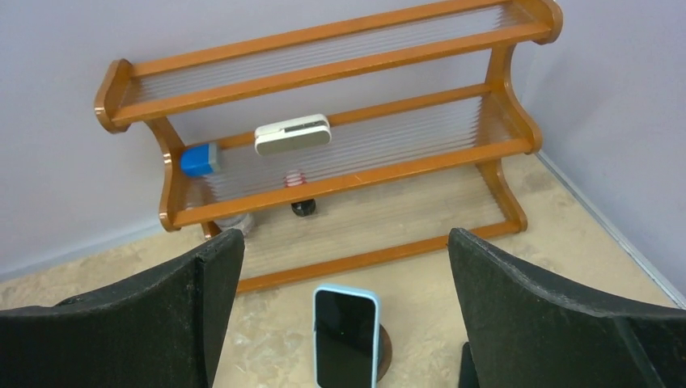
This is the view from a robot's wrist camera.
I'd like to know the distance between pixel (152, 177) and the blue-cased phone near (346, 335). (Unit: millimeters) Use a full sentence.
Answer:
Taking depth into account, pixel (152, 177) and the blue-cased phone near (346, 335) are 402 mm apart.
Out of pixel (523, 291) and the blue-cased phone near (346, 335), which one is the farther away? Use a full sentence.
Answer:
Of pixel (523, 291) and the blue-cased phone near (346, 335), the one with the larger depth is the blue-cased phone near (346, 335).
Checking: how far is pixel (467, 352) from my camera right now, in millimeters? Tell me briefly.
Answer:
Along the camera's viewing axis, pixel (467, 352) is 448 mm out.
Pixel (508, 288) and pixel (84, 103): which of them is farther from the lens? Use a full sentence.
Answer:
Comparing how far pixel (508, 288) and pixel (84, 103) are from the camera, the farther is pixel (84, 103).
